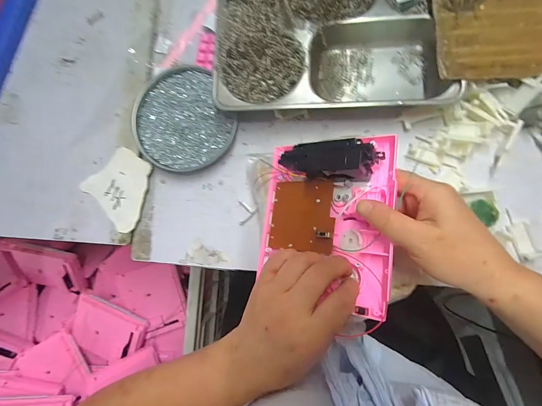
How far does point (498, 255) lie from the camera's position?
0.213m

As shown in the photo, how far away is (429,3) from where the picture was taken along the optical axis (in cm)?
31.9

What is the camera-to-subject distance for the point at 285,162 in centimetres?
31.2

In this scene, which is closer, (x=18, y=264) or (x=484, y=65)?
(x=484, y=65)

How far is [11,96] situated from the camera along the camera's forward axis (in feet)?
1.388

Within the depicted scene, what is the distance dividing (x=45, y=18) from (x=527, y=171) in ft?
2.237

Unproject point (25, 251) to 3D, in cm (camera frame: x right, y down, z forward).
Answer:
(-60.7, 11.9, 70.8)

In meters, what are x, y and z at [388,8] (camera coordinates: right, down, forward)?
(0.139, -0.230, 0.339)

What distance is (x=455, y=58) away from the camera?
306 millimetres

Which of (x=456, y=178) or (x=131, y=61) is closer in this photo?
(x=456, y=178)

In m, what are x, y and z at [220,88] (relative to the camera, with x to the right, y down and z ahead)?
(-0.060, -0.137, 0.344)

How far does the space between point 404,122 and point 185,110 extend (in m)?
0.280

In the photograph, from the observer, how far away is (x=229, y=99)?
0.343 meters

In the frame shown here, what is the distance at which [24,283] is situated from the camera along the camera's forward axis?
0.732 meters

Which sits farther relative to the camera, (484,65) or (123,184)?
(123,184)

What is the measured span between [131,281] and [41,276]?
0.909 ft

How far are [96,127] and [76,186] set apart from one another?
86 mm

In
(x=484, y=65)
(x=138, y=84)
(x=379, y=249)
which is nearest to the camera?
(x=379, y=249)

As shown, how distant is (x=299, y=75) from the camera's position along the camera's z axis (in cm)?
33.6

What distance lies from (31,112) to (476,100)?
58.3 cm

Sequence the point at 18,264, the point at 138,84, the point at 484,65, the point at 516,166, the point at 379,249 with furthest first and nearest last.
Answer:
the point at 18,264, the point at 138,84, the point at 516,166, the point at 484,65, the point at 379,249

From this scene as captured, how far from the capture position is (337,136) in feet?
1.189

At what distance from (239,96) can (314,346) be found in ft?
0.912
